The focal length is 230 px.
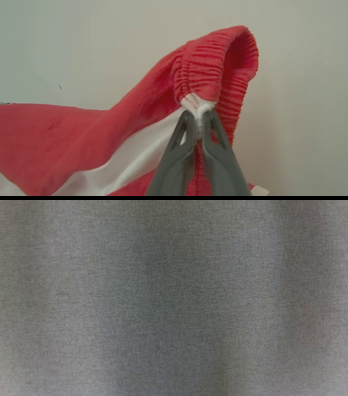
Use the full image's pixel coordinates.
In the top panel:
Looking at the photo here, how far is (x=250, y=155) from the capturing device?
0.896ft

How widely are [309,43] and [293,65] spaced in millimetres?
25

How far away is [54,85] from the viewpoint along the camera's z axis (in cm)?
39.1

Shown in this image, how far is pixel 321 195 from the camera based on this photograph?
0.248 metres

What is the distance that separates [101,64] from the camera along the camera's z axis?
1.076 feet

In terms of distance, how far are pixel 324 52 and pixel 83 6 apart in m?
0.288

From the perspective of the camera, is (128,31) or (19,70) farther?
(19,70)

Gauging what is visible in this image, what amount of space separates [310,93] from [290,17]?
80mm

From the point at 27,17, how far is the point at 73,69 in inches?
3.96

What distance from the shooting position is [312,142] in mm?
231

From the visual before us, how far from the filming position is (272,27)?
21.1 centimetres

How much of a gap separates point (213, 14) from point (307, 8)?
90mm

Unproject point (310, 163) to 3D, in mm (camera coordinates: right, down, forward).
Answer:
(161, 77, 240)

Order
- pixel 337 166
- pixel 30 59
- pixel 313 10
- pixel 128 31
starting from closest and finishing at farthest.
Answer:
pixel 313 10, pixel 337 166, pixel 128 31, pixel 30 59

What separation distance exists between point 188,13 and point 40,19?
0.757 feet

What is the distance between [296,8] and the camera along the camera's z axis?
0.196 meters

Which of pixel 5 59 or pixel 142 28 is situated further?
pixel 5 59

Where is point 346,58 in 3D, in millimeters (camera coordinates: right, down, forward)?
(161, -38, 190)

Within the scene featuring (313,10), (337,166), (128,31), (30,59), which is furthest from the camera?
(30,59)

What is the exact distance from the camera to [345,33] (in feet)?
0.603

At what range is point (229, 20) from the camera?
22.8cm

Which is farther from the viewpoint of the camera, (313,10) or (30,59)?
(30,59)

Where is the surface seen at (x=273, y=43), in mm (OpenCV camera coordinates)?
(99, -56, 216)
